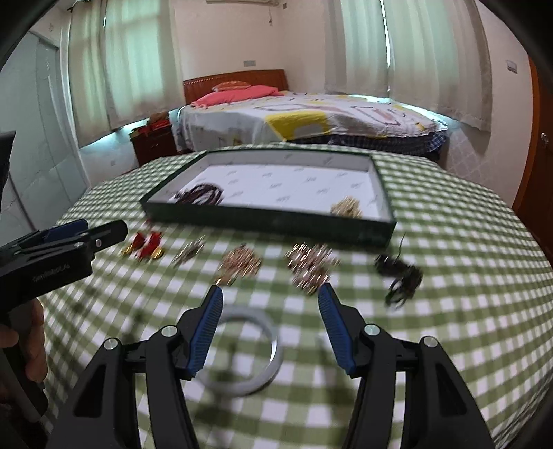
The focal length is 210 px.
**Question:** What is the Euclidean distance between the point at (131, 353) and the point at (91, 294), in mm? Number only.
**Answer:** 200

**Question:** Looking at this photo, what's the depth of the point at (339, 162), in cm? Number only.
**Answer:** 35.2

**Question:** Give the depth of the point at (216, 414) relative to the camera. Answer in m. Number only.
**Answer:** 0.099

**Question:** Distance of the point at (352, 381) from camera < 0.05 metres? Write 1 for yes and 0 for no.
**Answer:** 0

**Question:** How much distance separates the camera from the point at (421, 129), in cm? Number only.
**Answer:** 88.0

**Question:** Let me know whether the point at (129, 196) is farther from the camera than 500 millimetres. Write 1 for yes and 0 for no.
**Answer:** 0

